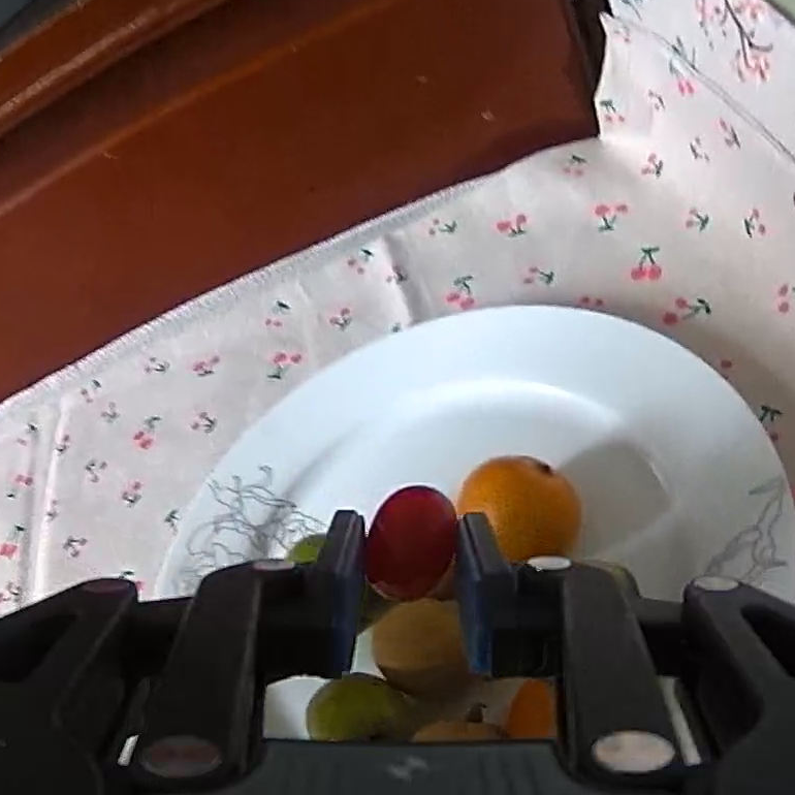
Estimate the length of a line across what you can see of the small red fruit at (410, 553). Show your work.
True size ≈ 2.2 cm
Endpoints: (408, 600), (413, 486)
Size in pixels = sqrt((413 - 408)^2 + (600 - 486)^2) = 114 px
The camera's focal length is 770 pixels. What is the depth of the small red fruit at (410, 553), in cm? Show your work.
Depth = focal length * true size / size in pixels = 770 * 2.2 / 114 = 14.9 cm
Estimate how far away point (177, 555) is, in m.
0.259
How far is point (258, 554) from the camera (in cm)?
25.7
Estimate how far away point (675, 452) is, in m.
0.218
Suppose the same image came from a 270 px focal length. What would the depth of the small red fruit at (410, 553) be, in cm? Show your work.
Depth = focal length * true size / size in pixels = 270 * 2.2 / 114 = 5.2 cm
